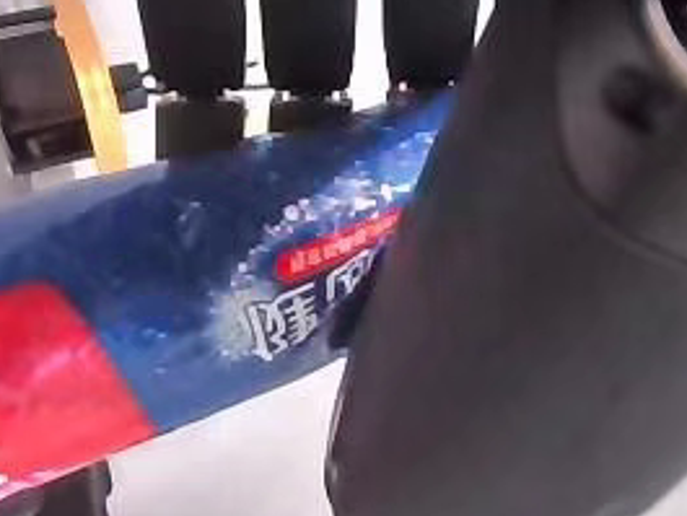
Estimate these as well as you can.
[request] How far back from the lens is the point at 6,330? Roughly is fine.
[reply] 9 cm
[request] Would you say the point at 439,79 is behind the point at 348,203, depth-wise, from the camera's view? Return a boolean.
[reply] true
[request] What's the distance from my viewpoint to the point at 226,382? Roughly is fine.
[reply] 11 cm
[request] What's the depth to the point at 11,258? Roughly is fine.
[reply] 9 cm
[request] Guess how far the point at 281,283 is from the lens. Roughly is fine.
[reply] 10 cm
[request] What depth would a depth sensor at the camera report for the point at 390,175? Roughly is fine.
[reply] 11 cm
